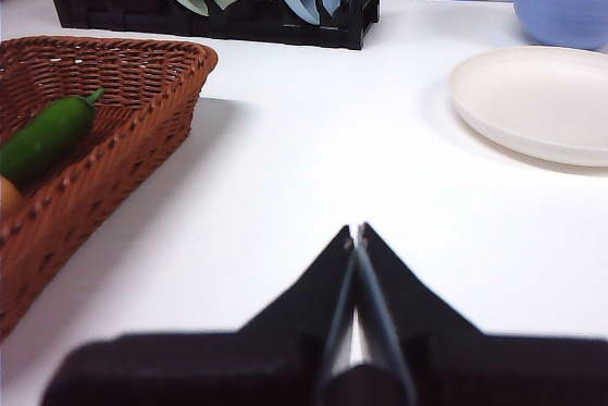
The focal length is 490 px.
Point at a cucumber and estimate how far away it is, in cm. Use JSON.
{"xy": [49, 137], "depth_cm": 33.3}
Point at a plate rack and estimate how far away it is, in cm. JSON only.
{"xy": [219, 8], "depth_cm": 60.6}
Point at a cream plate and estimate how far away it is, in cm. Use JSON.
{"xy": [571, 101], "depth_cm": 45.3}
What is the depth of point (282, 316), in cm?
8.3
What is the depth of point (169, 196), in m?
0.35
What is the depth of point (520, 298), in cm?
26.7
